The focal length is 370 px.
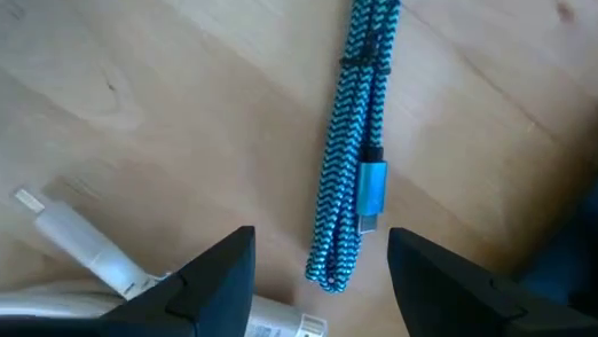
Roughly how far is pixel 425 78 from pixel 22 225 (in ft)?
0.477

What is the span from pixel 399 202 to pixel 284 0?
8.1 cm

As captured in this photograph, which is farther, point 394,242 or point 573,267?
point 573,267

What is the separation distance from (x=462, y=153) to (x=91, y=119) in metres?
0.130

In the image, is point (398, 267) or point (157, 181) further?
point (157, 181)

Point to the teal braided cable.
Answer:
[355,147]

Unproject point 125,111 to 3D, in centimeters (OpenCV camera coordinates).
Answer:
(-5.6, -1.8, 11.8)

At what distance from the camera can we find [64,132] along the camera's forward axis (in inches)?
4.59

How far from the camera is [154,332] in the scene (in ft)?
0.146

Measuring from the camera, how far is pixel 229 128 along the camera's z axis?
0.125 m

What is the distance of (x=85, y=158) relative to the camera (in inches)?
4.68

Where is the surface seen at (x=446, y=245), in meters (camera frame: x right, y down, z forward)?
(0.058, 0.030, 0.146)

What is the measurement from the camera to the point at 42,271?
122 millimetres

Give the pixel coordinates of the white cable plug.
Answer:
(80, 238)

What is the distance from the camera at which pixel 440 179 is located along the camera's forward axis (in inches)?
5.54

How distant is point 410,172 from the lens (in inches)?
5.44

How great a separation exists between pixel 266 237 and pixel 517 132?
102mm

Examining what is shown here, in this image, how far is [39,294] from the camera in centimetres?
11.9
